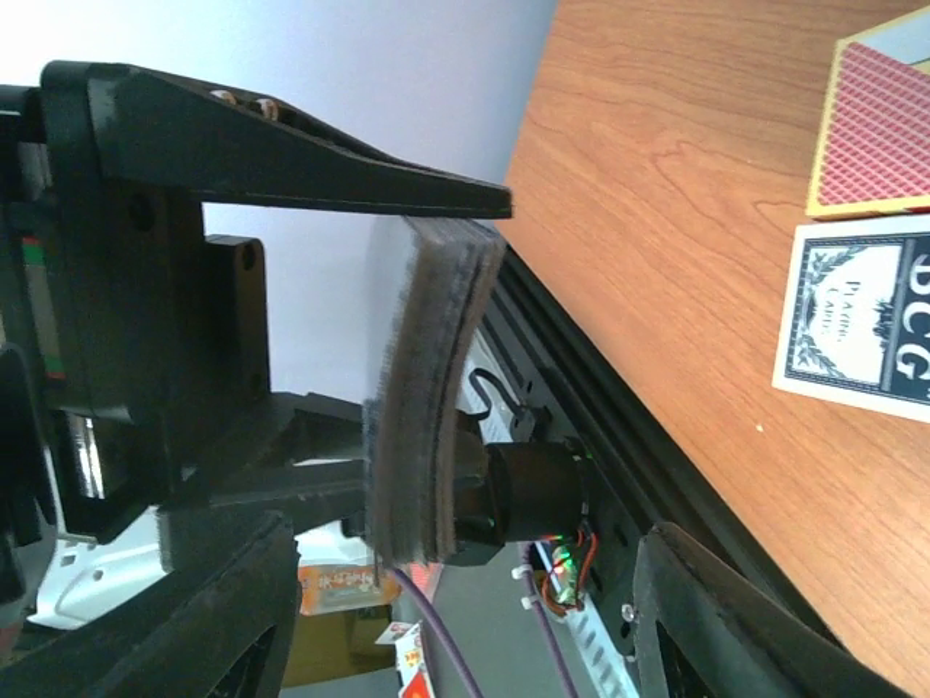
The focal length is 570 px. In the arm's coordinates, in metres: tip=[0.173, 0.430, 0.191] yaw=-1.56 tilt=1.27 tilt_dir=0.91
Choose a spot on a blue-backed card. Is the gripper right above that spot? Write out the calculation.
Blue-backed card: at (853, 341)
Going straight down, the gripper lands at: (471, 550)
Gap right in the picture: about -0.038 m (measured in the arm's xy plane; from this camera angle, the point appears right of the landing spot)
Gap up in the picture: about 0.054 m
Picture right, in the arm's axes = (cos(yaw), sin(yaw)) = (cos(-1.56), sin(-1.56)) = (0.011, -1.000)
Picture up, in the arm's axes = (-sin(yaw), cos(yaw)) = (1.000, 0.011)
Move = gap right * picture right + gap up * picture up = -0.038 * (0.011, -1.000) + 0.054 * (1.000, 0.011) = (0.054, 0.039) m
Goal = tip + move = (0.173, 0.430) + (0.054, 0.039) = (0.227, 0.469) m
Length of the move = sqrt(0.054^2 + 0.039^2) = 0.067 m
Lined up (within 0.02 m)? 0.067 >= 0.02, so no
